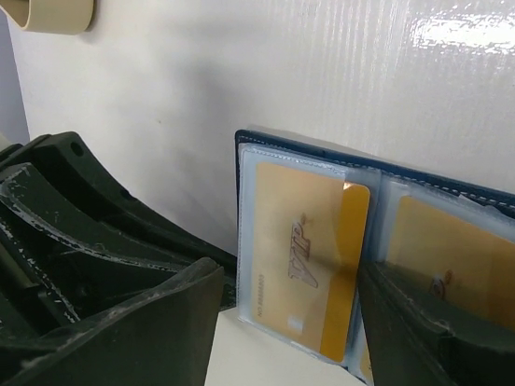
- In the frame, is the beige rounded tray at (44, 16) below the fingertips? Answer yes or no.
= No
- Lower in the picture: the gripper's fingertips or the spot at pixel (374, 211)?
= The gripper's fingertips
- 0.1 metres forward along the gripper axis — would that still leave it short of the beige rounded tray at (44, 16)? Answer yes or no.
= Yes
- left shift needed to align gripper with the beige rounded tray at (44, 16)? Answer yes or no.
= Yes
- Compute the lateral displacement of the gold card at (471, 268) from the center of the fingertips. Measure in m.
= right by 0.059
